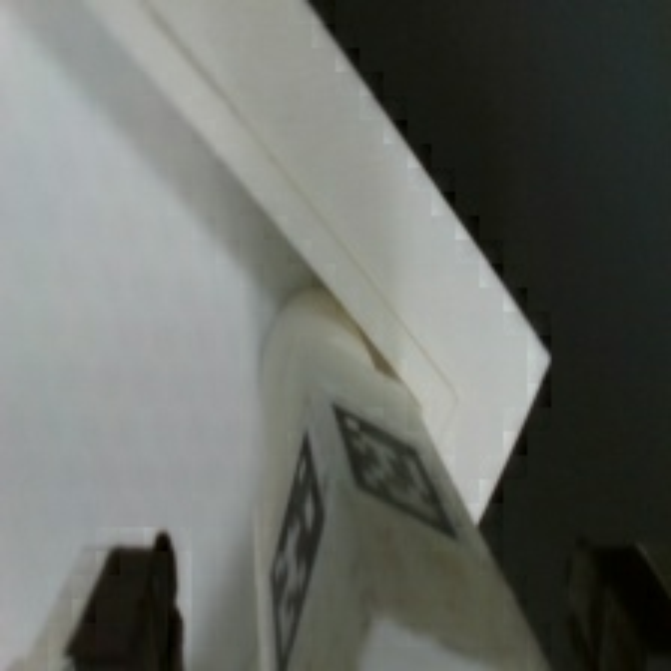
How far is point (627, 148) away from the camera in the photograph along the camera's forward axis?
0.159 metres

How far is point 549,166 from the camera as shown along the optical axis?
154 millimetres

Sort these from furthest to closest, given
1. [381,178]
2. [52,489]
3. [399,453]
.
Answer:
[52,489] → [381,178] → [399,453]

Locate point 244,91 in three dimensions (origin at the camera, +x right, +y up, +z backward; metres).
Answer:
(-0.021, 0.030, -0.105)

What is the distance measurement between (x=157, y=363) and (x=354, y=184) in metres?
0.067

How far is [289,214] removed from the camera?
11.2cm

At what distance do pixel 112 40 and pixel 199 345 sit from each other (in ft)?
0.167

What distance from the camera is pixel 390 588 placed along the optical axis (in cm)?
6.2

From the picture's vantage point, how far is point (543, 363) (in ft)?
0.437

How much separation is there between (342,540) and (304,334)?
0.195ft

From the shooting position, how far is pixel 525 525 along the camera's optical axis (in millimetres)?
178

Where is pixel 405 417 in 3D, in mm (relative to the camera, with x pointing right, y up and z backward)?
(15, -11, -110)

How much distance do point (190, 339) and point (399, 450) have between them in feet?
0.239

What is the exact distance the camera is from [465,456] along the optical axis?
0.436 ft

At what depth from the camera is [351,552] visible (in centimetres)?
6.5

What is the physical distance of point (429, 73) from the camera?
141 millimetres

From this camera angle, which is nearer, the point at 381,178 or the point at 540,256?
the point at 381,178

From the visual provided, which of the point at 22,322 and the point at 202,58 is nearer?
the point at 202,58

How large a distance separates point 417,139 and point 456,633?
9.9cm

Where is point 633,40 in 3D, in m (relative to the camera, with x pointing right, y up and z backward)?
(0.095, 0.053, -0.153)

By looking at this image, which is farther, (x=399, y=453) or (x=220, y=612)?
(x=220, y=612)

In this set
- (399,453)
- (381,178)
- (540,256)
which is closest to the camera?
(399,453)

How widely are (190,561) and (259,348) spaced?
4.6cm
